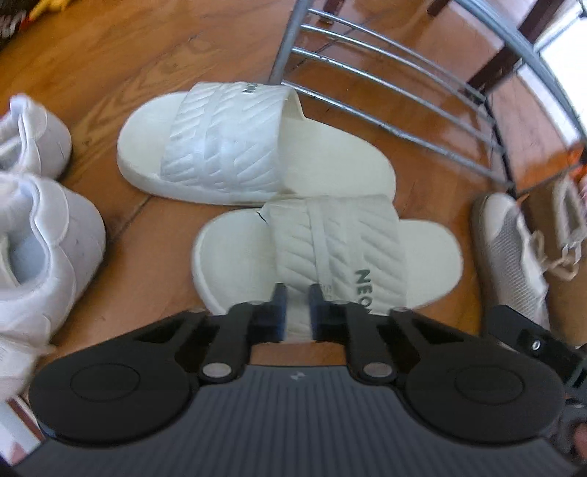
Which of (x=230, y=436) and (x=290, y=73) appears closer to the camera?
(x=230, y=436)

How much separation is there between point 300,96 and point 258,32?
0.140m

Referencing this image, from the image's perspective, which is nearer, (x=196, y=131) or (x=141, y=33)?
(x=196, y=131)

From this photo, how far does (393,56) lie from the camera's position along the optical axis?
14.22 inches

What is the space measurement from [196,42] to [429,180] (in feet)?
1.164

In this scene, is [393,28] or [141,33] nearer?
[141,33]

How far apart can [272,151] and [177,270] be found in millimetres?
118

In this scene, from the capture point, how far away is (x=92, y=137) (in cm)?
20.9

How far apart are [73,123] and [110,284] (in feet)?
0.598

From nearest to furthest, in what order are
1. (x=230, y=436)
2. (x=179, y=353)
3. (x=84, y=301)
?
(x=230, y=436) < (x=179, y=353) < (x=84, y=301)

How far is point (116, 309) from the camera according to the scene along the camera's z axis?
17.8 cm

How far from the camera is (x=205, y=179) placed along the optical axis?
18.7 centimetres

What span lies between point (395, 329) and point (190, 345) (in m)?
0.066

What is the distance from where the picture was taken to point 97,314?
0.170 metres

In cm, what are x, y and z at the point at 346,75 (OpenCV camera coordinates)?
(6.9, -21.4, 33.6)

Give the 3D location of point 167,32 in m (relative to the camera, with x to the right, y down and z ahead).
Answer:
(-0.177, -0.268, 0.273)

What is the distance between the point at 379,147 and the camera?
12.14 inches

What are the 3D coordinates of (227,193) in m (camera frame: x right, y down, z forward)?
(-0.052, -0.026, 0.201)

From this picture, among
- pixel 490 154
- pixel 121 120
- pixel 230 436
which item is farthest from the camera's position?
pixel 490 154

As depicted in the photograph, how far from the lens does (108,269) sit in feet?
0.603

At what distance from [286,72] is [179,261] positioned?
25.4 centimetres

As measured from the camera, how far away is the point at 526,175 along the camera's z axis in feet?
1.491

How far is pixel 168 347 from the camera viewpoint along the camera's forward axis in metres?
0.066
